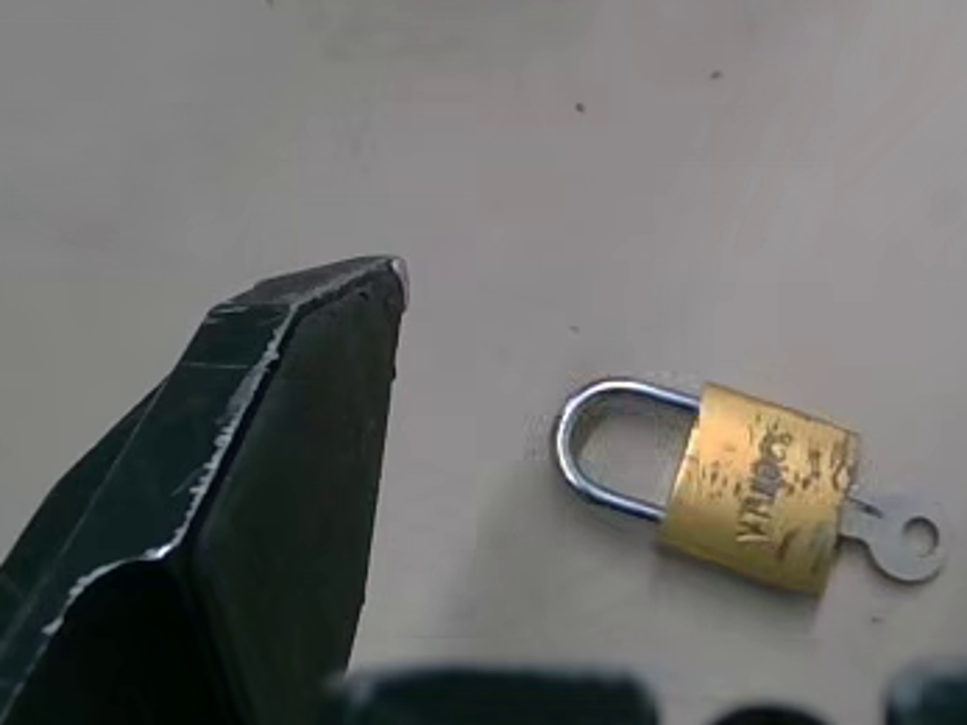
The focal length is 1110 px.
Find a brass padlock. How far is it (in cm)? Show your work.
Position in the image: (745, 481)
Edges: (559, 423), (940, 550)
Size in pixels = sqrt((940 - 559)^2 + (550 - 423)^2) = 402 px
True size ≈ 5.5 cm
Depth = focal length * true size / size in pixels = 1110 * 5.5 / 402 = 15.2 cm
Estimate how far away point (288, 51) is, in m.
0.173
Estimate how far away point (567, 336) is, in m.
0.159
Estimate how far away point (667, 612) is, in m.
0.145
